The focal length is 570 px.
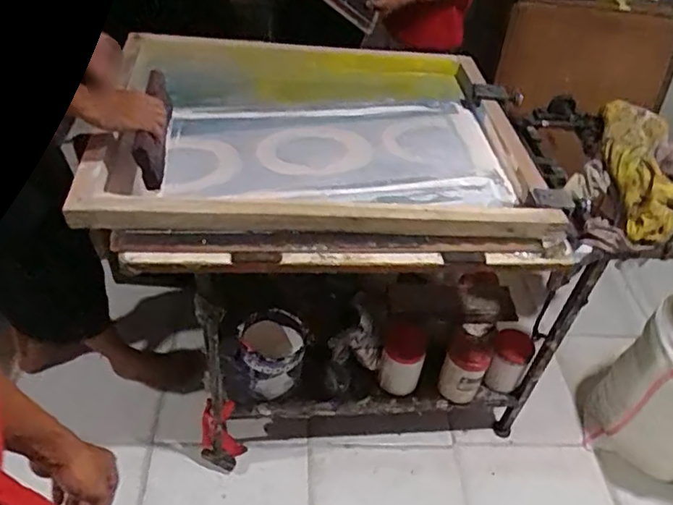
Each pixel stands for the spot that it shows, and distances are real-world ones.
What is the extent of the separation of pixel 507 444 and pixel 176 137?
1.199m

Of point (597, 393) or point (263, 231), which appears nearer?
point (263, 231)

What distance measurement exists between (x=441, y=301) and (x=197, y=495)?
794 mm

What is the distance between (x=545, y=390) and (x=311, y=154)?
1.083 meters

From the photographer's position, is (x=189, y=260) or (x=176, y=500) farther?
(x=176, y=500)

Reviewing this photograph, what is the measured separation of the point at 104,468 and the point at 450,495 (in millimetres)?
1106

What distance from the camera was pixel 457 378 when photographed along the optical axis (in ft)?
4.680

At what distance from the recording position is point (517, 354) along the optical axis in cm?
143.6

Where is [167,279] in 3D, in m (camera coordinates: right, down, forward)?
(-0.534, 0.086, 1.810)

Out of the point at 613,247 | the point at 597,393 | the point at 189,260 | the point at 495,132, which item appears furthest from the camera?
the point at 597,393

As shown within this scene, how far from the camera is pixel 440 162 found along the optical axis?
1.240 meters

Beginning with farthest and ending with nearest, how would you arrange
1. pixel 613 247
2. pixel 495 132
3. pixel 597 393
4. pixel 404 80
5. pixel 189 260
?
pixel 597 393
pixel 404 80
pixel 495 132
pixel 613 247
pixel 189 260

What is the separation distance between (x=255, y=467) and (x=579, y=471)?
0.901 m

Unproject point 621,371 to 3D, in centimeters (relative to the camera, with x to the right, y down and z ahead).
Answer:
(77.4, 32.4, 155.5)

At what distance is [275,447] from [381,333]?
1.357ft

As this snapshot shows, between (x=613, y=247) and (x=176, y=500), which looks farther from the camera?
(x=176, y=500)

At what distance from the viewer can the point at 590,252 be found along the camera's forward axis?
3.662ft

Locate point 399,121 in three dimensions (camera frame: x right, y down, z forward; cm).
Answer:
(14.9, -31.0, 134.8)

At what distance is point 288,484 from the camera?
1452 mm

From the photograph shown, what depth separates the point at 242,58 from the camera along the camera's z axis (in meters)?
1.528

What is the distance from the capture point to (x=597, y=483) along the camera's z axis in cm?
156.8

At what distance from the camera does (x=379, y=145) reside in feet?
4.155

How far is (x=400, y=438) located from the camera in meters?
1.580
